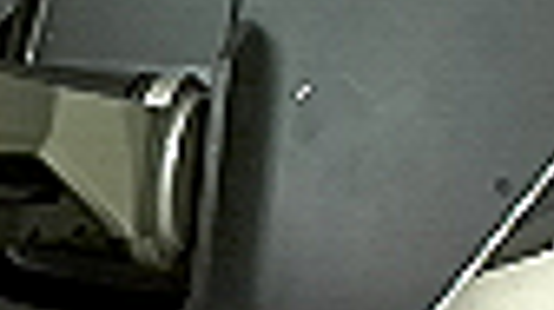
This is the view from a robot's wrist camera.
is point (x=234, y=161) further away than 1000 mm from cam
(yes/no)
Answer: No.
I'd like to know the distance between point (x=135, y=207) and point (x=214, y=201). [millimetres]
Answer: 68
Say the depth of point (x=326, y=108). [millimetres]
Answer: 416
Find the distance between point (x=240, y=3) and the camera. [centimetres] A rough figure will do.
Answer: 43
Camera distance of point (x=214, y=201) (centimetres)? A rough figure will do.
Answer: 37
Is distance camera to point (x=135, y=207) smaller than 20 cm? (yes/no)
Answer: No.
